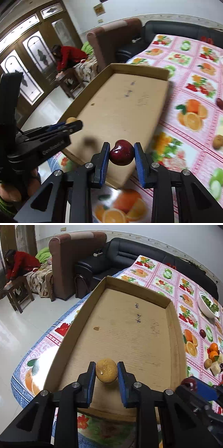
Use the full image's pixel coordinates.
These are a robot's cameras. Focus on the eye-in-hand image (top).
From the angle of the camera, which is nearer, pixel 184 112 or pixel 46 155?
pixel 46 155

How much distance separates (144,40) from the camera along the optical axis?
130.3cm

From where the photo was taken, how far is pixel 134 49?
3.881 feet

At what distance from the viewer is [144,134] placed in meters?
0.196

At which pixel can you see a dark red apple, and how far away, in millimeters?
[121,152], 105 millimeters

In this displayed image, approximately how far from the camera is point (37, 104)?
8.233 feet

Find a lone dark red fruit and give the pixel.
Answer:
(220, 103)

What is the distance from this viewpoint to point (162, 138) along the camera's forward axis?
0.181 m

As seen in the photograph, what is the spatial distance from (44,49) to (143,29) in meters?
2.450

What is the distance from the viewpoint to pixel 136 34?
134.0 centimetres

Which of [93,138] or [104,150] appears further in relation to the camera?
[93,138]

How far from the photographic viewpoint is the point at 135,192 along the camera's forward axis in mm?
134

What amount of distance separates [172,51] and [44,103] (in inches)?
115.41

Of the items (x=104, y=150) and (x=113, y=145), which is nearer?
(x=104, y=150)

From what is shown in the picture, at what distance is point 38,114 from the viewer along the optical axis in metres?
2.171

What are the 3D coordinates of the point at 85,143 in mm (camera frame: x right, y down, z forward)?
(-58, 71, 223)

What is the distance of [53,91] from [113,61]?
212.5 cm

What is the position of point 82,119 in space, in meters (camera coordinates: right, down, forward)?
(-0.078, 0.021, 0.273)

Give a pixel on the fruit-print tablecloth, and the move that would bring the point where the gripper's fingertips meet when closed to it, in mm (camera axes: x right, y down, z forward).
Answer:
[195, 89], offset (218, -111, 95)

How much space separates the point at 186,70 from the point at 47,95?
320.1cm
